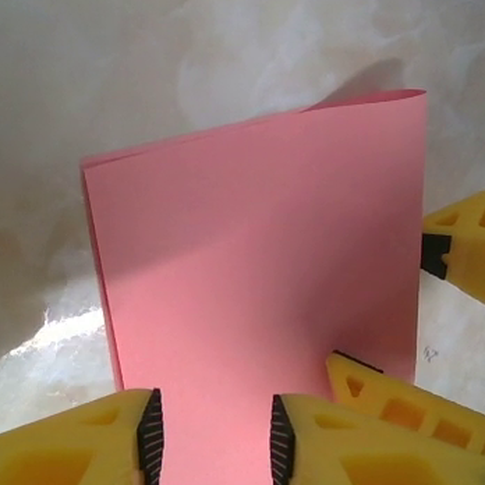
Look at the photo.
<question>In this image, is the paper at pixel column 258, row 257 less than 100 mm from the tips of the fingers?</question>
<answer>yes</answer>
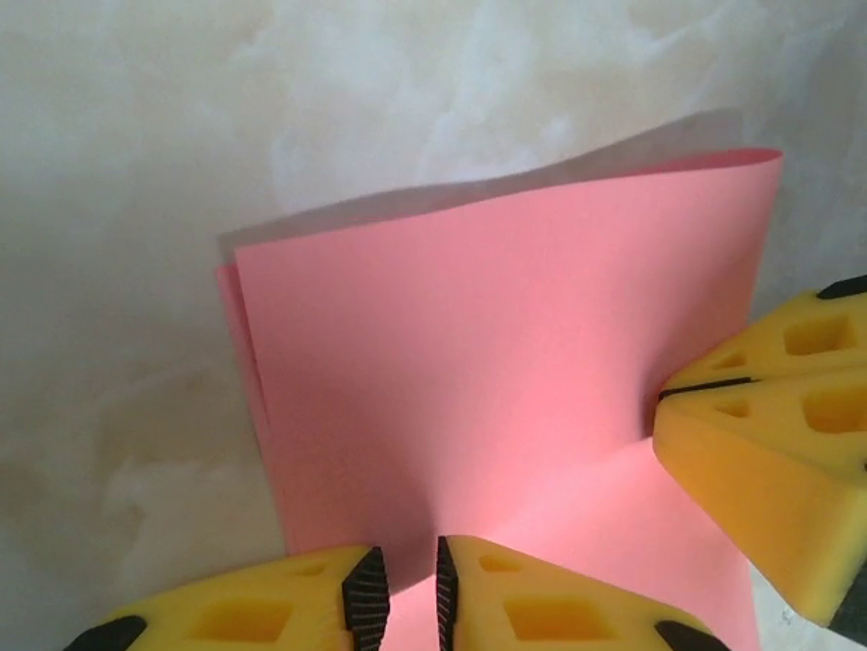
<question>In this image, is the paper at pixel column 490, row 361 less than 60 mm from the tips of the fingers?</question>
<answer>yes</answer>
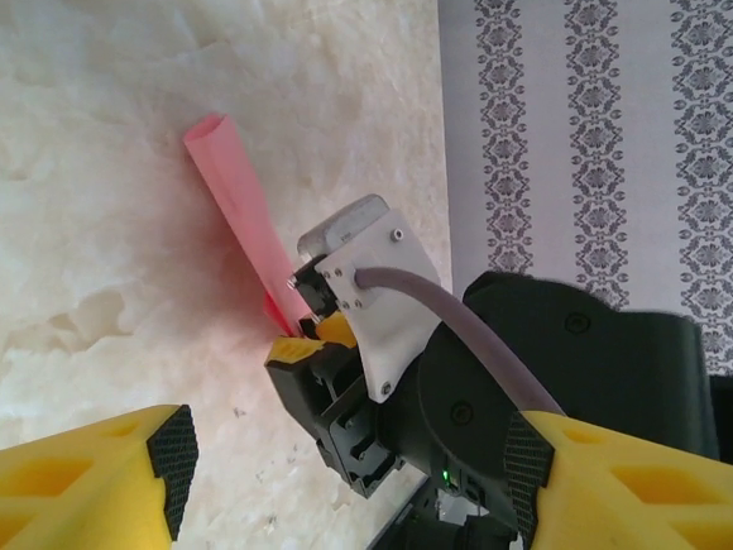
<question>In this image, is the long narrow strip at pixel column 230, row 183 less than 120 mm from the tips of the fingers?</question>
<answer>no</answer>
